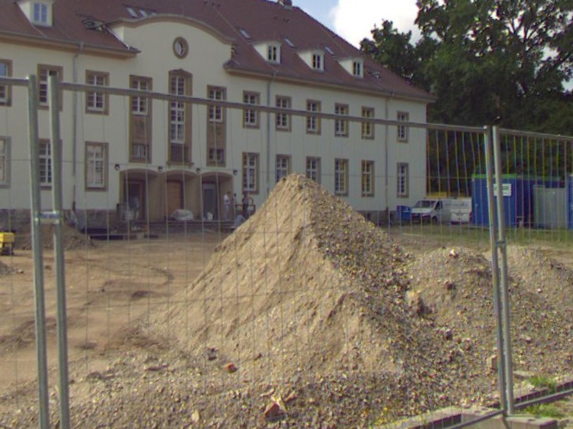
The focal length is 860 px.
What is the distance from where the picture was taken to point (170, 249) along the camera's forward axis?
34.4 meters

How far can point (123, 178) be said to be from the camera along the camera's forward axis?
46.3m

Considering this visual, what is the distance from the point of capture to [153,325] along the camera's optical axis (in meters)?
13.0

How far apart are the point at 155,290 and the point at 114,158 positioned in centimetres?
2769

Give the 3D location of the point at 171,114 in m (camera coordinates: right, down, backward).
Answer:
(-6.69, -5.53, -48.58)

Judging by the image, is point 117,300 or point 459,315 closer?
point 459,315

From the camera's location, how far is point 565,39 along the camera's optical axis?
253ft

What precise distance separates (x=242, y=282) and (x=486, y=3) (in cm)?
7093

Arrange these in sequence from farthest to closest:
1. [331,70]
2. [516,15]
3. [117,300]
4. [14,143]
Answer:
[516,15], [331,70], [14,143], [117,300]

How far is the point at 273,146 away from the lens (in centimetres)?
5489

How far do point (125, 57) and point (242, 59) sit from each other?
9.64m

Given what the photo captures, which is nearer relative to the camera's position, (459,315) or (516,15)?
(459,315)

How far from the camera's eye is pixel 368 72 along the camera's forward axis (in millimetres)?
64233

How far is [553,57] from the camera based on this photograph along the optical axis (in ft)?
259

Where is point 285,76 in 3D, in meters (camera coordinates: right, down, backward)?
(-0.20, -8.54, -54.84)

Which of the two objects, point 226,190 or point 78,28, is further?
point 226,190

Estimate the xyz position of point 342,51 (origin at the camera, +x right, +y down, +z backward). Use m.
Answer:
(4.01, -11.84, -65.04)

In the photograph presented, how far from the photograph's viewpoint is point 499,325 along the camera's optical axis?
9271mm

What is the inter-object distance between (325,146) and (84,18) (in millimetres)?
19368

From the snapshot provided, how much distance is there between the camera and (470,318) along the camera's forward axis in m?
9.46

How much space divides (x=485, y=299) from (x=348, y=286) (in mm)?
1900

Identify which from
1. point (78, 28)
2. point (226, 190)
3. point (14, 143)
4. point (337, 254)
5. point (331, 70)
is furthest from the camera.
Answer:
point (331, 70)

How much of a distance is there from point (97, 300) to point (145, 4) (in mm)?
38497
